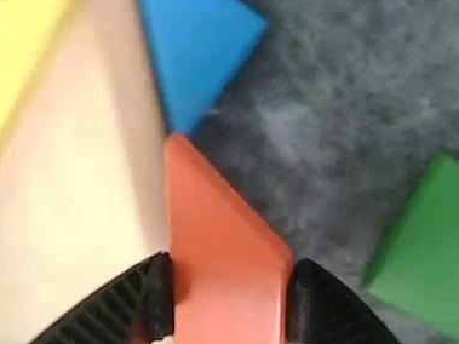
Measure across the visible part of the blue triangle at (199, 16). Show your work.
True size ≈ 2.2 cm
Opposite edges: (146, 30), (246, 5)
Apparent size = √((246 − 146)² + (30 − 5)²) = 103 px
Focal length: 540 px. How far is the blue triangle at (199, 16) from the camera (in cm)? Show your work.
Distance = focal length × true size ÷ apparent size = 540 × 2.2 ÷ 103 = 11.5 cm
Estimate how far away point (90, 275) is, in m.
0.148
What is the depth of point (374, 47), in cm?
11.9
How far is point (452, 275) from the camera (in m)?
0.122
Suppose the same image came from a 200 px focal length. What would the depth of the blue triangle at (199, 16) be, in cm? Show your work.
Distance = focal length × true size ÷ apparent size = 200 × 2.2 ÷ 103 = 4.3 cm
